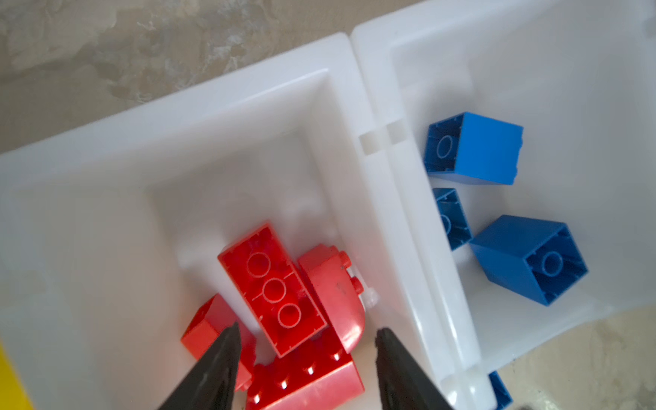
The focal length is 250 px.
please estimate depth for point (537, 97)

Roughly 16 cm.

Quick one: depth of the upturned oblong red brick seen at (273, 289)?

Roughly 14 cm.

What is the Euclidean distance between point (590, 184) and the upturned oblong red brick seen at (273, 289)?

Close to 18 cm.

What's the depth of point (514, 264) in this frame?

Somewhere near 15 cm.

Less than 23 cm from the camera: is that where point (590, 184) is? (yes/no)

yes

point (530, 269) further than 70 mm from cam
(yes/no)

yes

